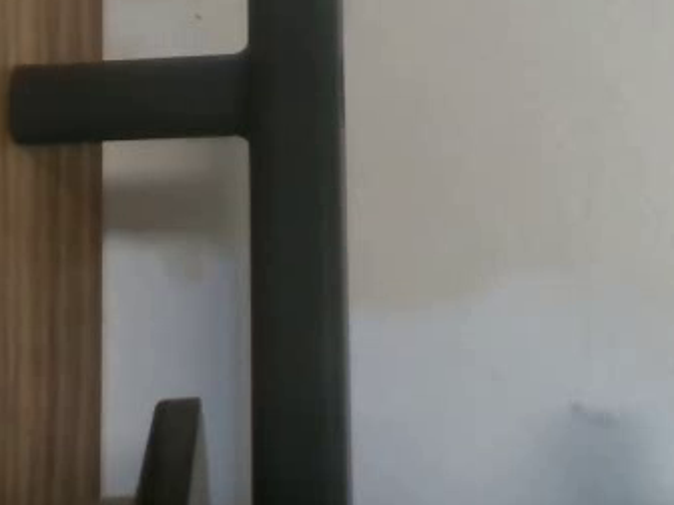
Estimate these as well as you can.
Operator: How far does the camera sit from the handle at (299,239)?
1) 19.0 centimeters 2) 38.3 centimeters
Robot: 1) 19.0 centimeters
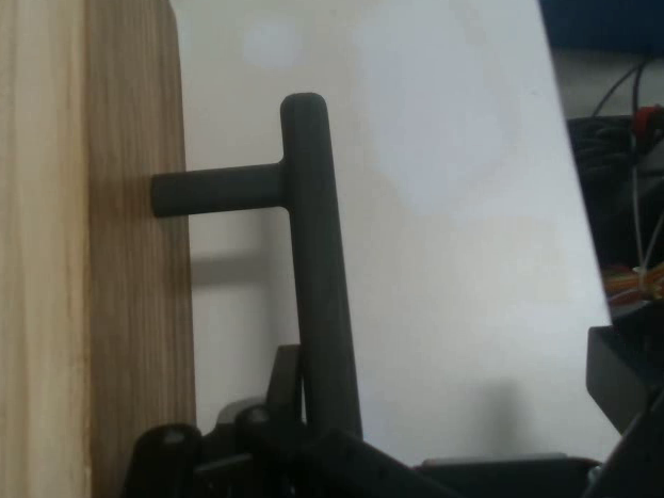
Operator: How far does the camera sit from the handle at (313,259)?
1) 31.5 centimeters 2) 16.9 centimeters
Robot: 2) 16.9 centimeters
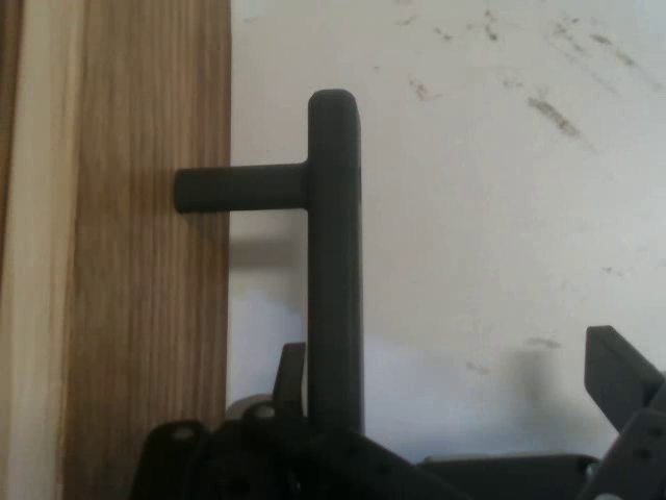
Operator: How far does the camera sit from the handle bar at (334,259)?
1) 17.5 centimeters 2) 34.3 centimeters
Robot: 1) 17.5 centimeters
